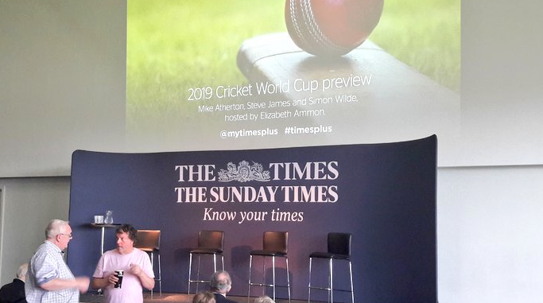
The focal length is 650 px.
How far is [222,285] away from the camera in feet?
16.9

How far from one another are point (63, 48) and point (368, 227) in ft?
18.0

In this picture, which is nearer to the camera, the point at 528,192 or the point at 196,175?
the point at 528,192

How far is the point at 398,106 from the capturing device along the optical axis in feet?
25.9

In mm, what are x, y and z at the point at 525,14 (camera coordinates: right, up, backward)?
(2852, 1538, -7508)

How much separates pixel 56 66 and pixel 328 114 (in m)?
4.59

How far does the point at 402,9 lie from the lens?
7956 millimetres

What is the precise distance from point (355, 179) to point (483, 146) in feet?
5.05

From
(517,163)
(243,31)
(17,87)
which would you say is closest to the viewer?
(517,163)

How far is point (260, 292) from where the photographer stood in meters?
8.45

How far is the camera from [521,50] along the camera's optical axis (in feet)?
24.6

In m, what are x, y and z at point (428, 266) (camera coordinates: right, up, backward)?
(1.74, -1.28, -7.27)

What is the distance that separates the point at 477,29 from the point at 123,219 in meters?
5.32

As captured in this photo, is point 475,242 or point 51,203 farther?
point 51,203

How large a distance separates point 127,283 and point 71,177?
467 cm

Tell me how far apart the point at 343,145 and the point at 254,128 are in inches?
49.0

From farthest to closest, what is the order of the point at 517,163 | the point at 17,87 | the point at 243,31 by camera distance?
1. the point at 17,87
2. the point at 243,31
3. the point at 517,163

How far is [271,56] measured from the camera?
8.60m

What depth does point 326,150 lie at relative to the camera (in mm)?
8226

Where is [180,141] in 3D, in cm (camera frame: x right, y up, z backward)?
(-126, 14, -905)

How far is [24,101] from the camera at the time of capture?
1033cm

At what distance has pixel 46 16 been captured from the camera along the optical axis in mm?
10323

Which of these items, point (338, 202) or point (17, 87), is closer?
point (338, 202)
